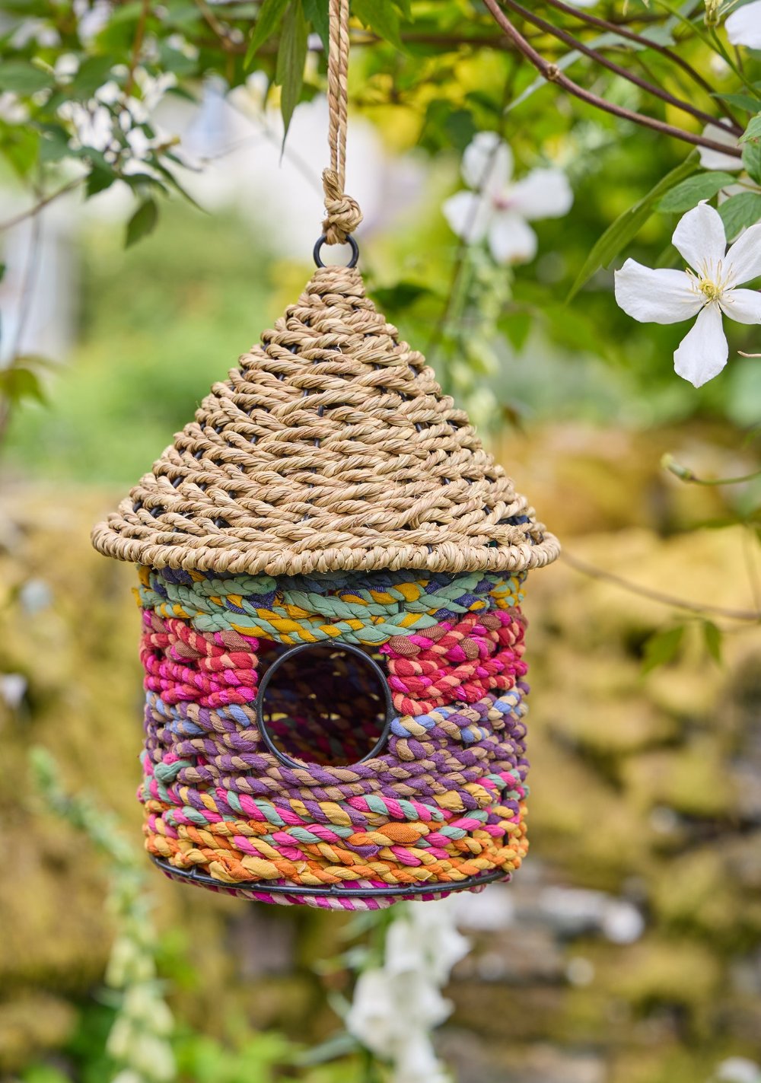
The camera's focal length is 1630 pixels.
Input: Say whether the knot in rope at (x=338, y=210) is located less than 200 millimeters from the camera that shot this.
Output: no
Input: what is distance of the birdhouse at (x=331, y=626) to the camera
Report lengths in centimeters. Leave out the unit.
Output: 57.1
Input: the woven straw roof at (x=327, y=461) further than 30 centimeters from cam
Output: yes
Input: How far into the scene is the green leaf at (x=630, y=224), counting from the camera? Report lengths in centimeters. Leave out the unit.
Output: 58.7
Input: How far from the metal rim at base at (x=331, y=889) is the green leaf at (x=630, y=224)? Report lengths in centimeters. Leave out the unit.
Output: 26.1
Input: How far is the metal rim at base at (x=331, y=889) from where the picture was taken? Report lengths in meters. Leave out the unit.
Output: 0.578
